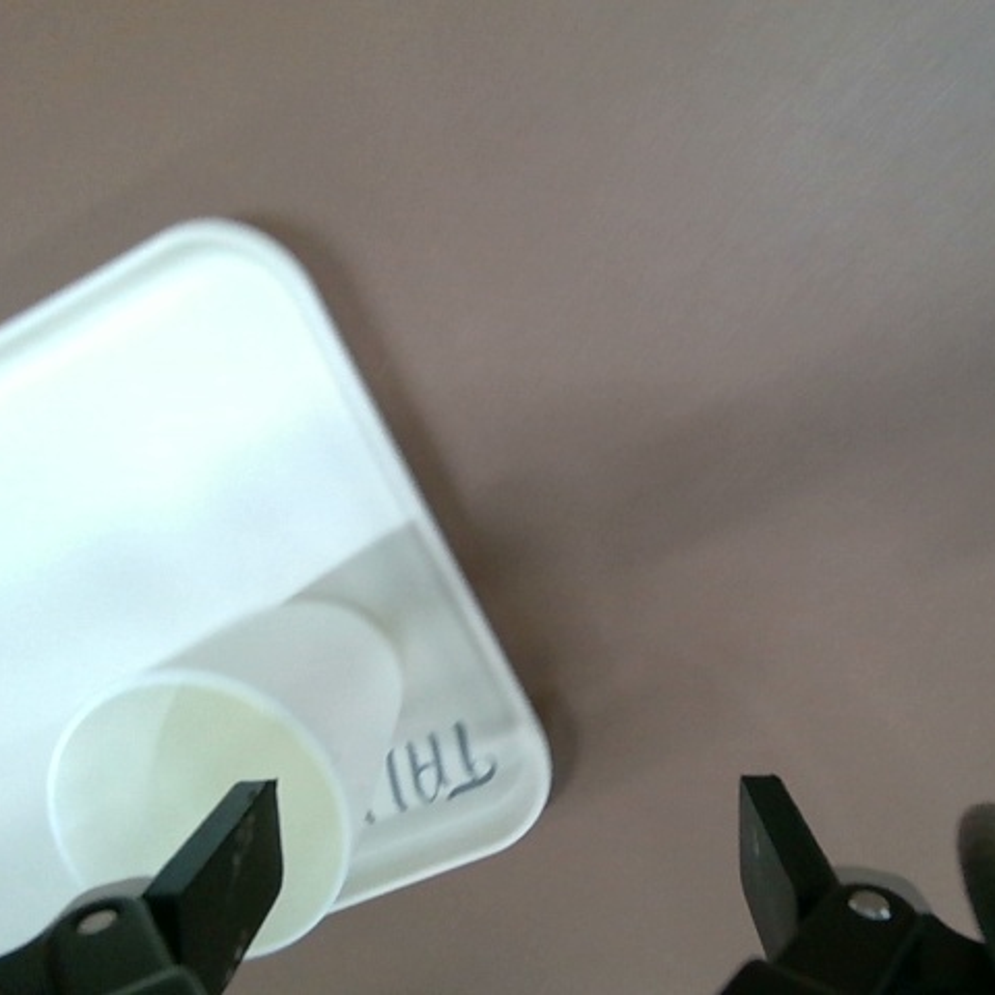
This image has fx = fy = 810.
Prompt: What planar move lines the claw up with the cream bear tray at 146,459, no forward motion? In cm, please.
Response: left 12.1; up 6.2

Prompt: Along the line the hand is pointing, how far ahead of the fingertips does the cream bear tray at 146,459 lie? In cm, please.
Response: 9.9

